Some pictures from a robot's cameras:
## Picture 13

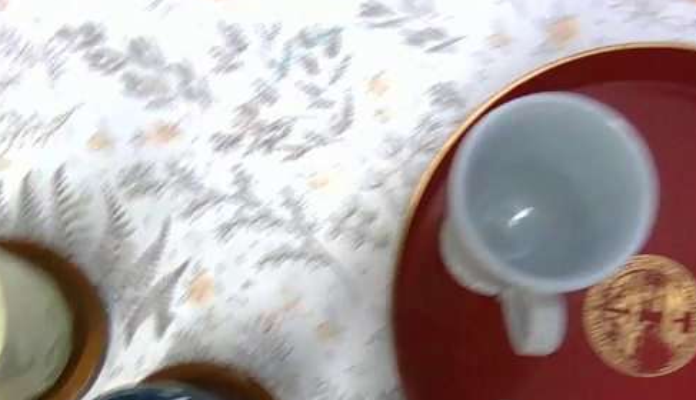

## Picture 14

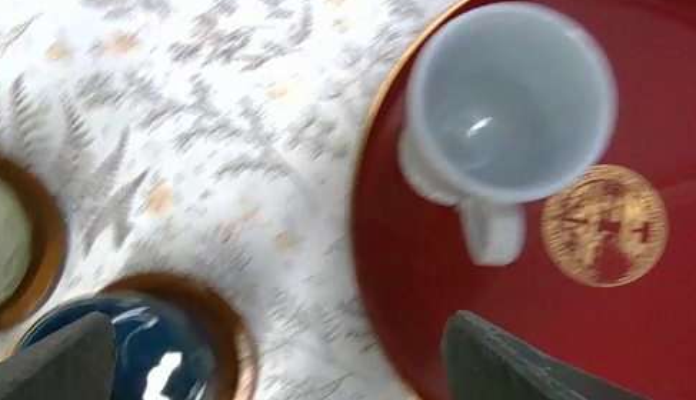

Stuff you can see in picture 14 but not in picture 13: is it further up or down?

down

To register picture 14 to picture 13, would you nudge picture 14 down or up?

down

